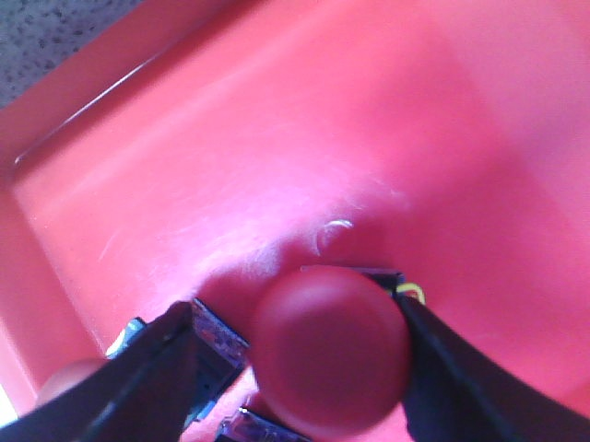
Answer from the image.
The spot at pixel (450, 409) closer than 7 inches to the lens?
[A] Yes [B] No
[A] Yes
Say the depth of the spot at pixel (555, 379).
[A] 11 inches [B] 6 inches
[B] 6 inches
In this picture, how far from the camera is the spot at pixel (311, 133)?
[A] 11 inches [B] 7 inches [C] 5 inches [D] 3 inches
[B] 7 inches
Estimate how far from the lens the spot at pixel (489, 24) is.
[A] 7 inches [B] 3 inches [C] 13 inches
[A] 7 inches
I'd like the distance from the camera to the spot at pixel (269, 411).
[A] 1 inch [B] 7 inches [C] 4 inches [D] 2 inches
[B] 7 inches
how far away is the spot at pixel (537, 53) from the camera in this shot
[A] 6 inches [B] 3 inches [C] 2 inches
[A] 6 inches
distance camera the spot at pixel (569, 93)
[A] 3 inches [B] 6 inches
[B] 6 inches
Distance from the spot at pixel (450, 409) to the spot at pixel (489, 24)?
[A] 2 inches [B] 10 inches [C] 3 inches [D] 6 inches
[D] 6 inches
